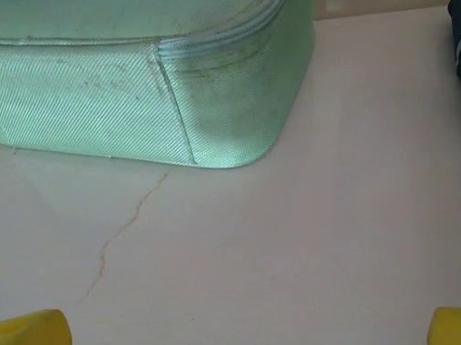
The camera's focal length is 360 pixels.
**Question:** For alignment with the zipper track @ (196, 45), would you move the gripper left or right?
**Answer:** left

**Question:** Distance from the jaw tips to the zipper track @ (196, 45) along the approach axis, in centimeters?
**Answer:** 12.5 cm

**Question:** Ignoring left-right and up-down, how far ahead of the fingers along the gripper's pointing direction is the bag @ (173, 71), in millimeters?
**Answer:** 131 mm

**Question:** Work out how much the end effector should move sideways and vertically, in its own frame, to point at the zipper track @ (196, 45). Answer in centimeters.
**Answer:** 2.5 cm left, 6.2 cm up

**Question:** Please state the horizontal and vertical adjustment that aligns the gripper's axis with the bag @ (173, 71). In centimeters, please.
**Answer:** 3.9 cm left, 4.9 cm up

